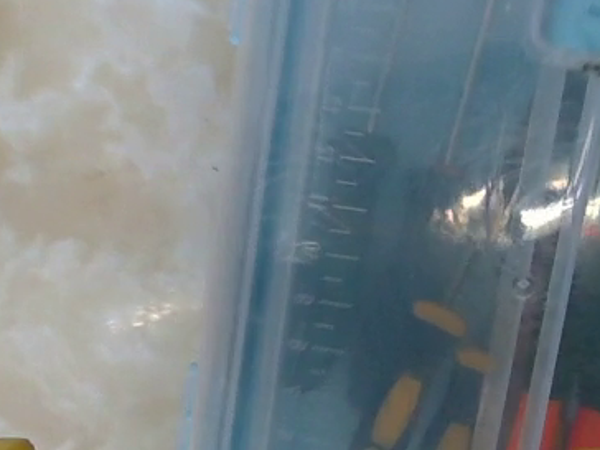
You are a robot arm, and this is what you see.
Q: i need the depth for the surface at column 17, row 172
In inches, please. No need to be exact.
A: Looks like 11 in.
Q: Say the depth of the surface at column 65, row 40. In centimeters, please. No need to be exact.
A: Roughly 27 cm.
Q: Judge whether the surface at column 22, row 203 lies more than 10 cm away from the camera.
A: Yes
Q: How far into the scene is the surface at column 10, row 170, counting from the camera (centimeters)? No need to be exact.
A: Roughly 27 cm from the viewpoint.
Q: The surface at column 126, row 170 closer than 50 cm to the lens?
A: Yes
